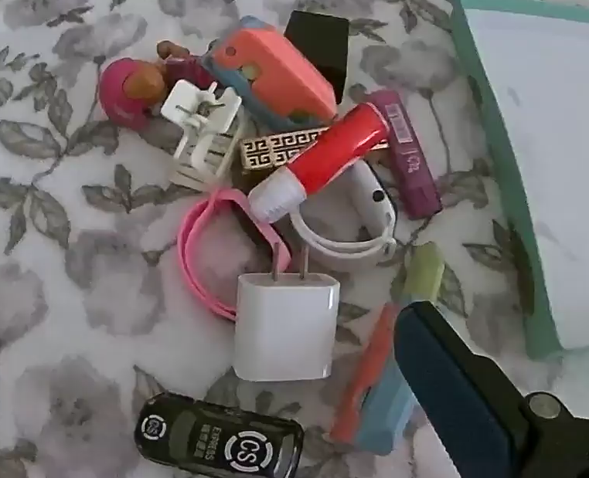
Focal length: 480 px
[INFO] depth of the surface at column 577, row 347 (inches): 8.0
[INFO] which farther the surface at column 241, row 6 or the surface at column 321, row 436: surface at column 241, row 6
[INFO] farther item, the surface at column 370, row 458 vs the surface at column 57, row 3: surface at column 57, row 3
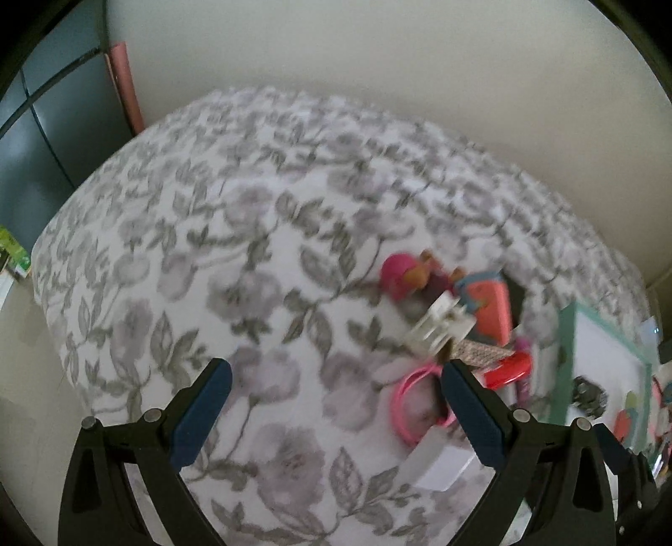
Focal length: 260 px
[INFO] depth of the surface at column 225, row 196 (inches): 12.3
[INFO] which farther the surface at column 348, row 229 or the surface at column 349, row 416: surface at column 348, row 229
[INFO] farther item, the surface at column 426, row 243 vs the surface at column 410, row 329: surface at column 426, row 243
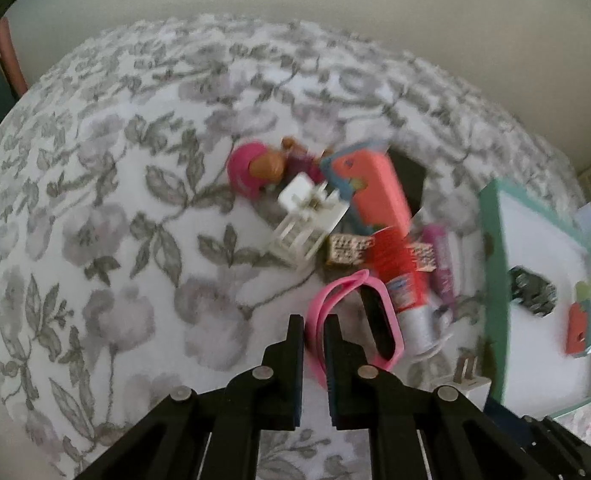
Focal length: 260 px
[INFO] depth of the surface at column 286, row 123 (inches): 8.8
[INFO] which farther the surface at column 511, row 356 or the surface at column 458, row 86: surface at column 458, row 86
